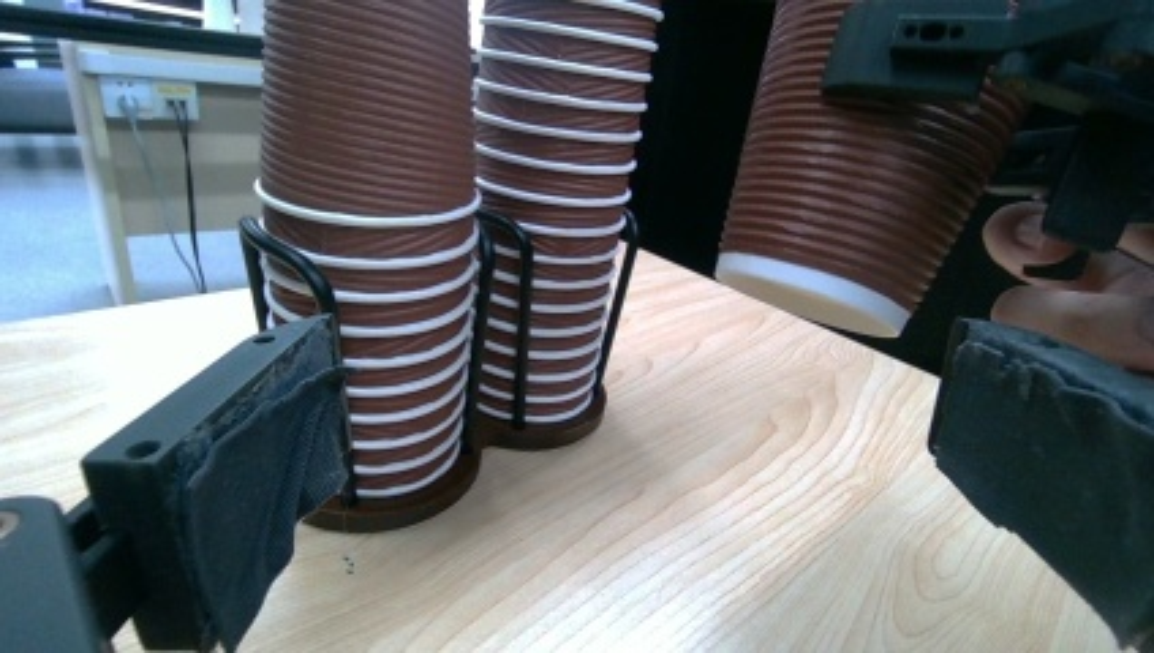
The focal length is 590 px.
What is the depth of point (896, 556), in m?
0.298
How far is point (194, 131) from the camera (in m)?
1.349
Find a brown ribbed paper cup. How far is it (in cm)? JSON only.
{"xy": [864, 172], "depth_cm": 15.9}
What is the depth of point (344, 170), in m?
0.202
